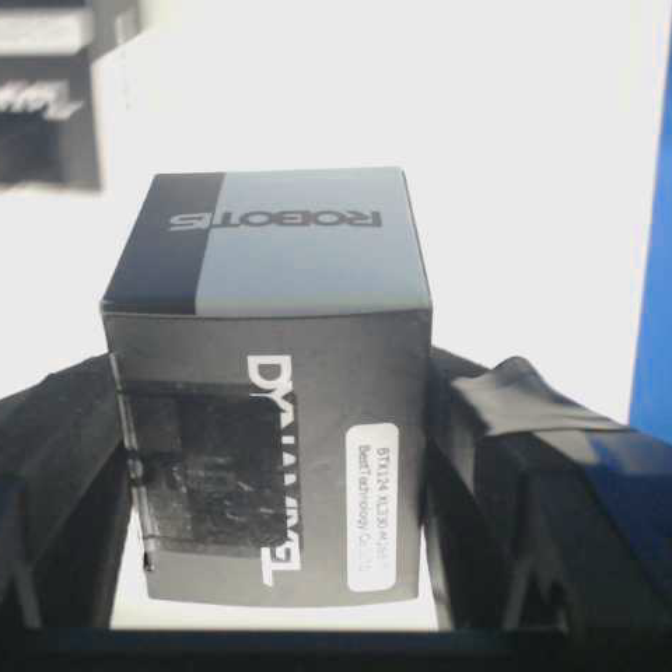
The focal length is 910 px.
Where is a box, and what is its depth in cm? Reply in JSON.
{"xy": [269, 311], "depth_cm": 11.9}
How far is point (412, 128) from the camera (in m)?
0.259
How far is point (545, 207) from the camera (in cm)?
26.6
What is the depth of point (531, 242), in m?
0.271
